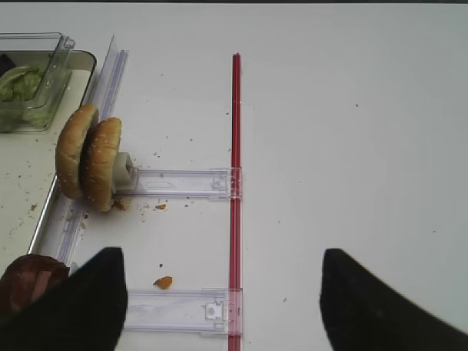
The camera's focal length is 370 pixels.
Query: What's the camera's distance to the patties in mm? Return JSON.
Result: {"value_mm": 280}
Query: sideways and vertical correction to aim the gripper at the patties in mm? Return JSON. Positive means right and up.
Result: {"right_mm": -145, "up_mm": -106}
